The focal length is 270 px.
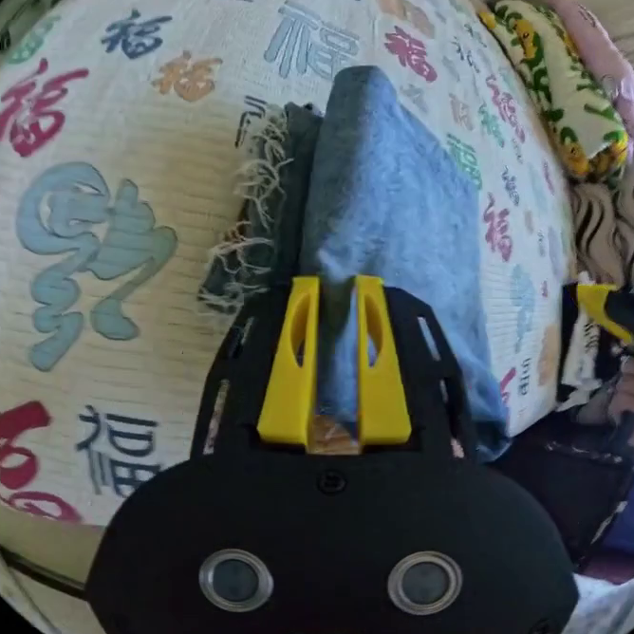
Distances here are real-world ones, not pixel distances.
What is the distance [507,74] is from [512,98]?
0.14 m

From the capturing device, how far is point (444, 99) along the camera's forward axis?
0.29 meters

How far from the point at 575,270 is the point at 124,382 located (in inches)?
45.90

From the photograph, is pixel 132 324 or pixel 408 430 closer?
pixel 408 430

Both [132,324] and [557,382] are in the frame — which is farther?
[557,382]

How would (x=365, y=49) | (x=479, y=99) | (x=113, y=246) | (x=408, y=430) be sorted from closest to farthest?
(x=408, y=430) → (x=113, y=246) → (x=365, y=49) → (x=479, y=99)

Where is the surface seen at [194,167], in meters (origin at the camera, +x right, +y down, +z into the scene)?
(-0.095, -0.107, 0.167)

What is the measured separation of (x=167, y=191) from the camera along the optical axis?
0.16m

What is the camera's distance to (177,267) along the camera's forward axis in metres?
0.17

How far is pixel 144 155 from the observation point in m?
0.15

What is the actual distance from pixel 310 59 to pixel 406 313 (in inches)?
11.41

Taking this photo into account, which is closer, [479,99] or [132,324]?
[132,324]

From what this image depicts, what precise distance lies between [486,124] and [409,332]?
51.4 centimetres

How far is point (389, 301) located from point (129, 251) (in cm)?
17.2

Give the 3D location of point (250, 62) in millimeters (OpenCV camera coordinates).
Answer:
(-70, -231, 169)

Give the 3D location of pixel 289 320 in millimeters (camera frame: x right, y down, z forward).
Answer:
(-10, 1, 96)

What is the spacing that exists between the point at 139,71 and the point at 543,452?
1135 millimetres

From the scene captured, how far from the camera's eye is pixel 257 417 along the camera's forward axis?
71 mm

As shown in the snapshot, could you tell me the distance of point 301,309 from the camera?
10.2 centimetres

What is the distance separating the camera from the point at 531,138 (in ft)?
1.52

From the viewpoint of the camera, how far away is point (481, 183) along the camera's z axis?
32.4 centimetres

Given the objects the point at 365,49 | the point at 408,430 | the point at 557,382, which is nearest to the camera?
the point at 408,430

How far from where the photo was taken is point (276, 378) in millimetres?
80
